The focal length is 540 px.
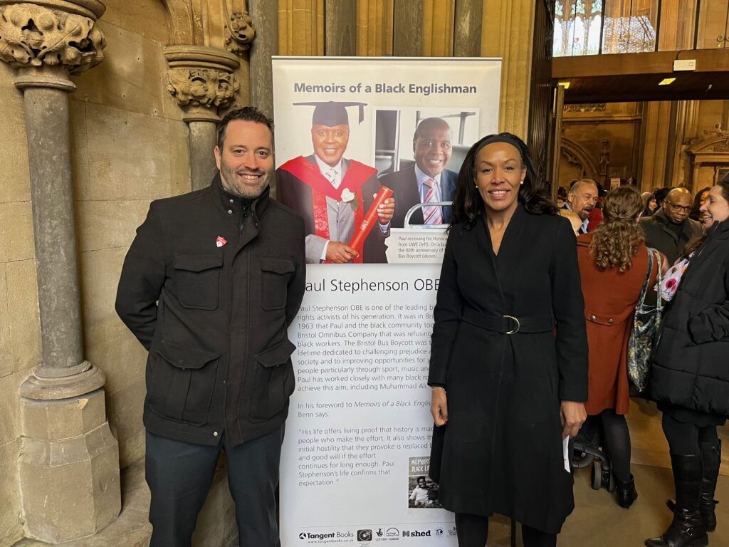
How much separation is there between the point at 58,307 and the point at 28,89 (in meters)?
0.67

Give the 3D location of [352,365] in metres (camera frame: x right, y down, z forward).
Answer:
(-0.05, 0.36, 2.10)

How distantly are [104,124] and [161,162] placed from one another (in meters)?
0.33

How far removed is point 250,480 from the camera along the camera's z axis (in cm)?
165

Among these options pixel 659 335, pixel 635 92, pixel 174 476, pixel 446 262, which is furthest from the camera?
pixel 635 92

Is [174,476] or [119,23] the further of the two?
[119,23]

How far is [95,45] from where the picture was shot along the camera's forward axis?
1653 mm

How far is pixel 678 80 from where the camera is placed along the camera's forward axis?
7.73 m

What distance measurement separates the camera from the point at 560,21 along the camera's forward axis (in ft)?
40.3

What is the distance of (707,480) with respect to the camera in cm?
253

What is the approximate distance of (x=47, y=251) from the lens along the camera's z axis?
1.71 metres

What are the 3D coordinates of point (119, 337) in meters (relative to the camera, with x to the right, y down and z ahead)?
(-0.96, 0.25, 2.14)

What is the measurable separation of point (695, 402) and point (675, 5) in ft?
43.7

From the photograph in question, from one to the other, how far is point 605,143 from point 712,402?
1444cm

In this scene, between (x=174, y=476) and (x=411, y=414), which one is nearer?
(x=174, y=476)

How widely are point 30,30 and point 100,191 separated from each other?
23.7 inches

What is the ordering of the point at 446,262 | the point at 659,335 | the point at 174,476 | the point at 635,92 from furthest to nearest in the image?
the point at 635,92
the point at 659,335
the point at 446,262
the point at 174,476

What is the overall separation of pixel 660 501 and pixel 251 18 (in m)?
3.09

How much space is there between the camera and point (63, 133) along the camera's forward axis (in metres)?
1.68

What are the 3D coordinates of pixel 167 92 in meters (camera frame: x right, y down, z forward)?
(-0.83, -0.77, 2.30)

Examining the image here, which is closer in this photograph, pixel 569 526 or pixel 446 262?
pixel 446 262

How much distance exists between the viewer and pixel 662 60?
284 inches

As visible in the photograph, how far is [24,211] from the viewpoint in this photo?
171 cm
